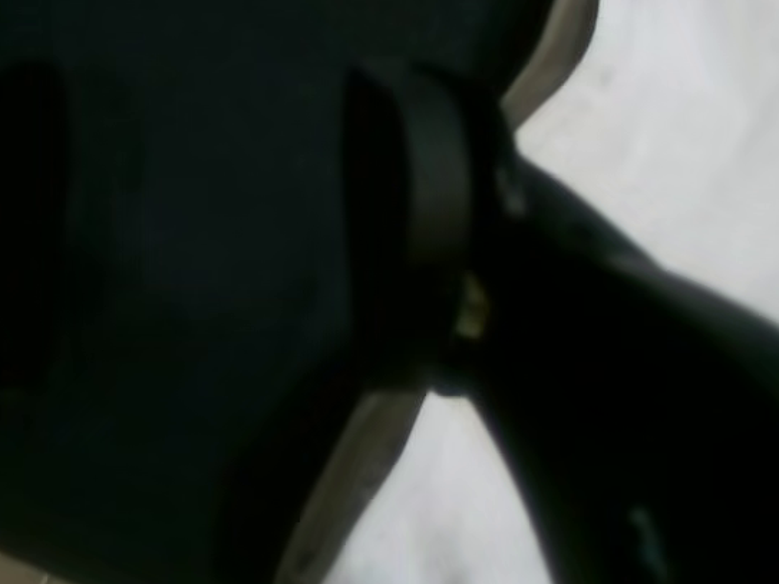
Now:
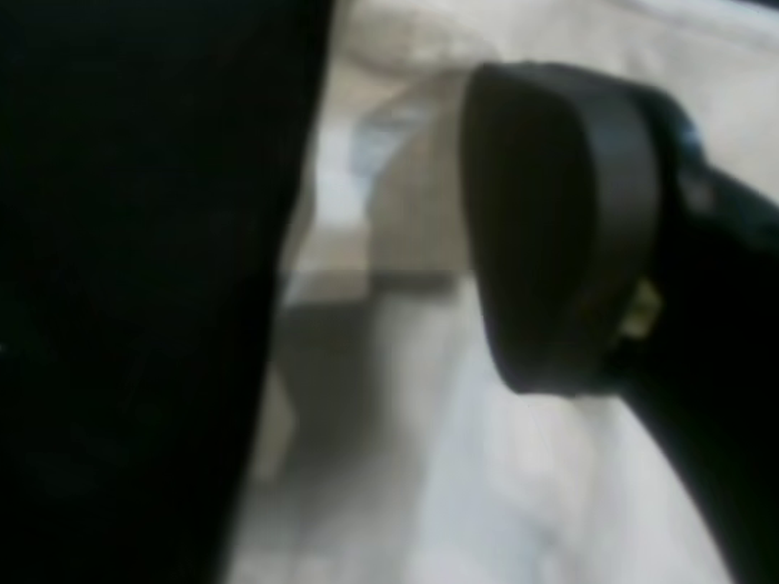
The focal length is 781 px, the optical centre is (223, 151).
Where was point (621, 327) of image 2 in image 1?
on the gripper
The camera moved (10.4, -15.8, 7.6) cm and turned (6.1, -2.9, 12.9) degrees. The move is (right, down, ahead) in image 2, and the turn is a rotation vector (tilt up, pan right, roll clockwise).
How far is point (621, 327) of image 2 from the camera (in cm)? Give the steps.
Same point in image 1: it moves with the camera, so can't triangulate
Depth ≈ 6.8 cm
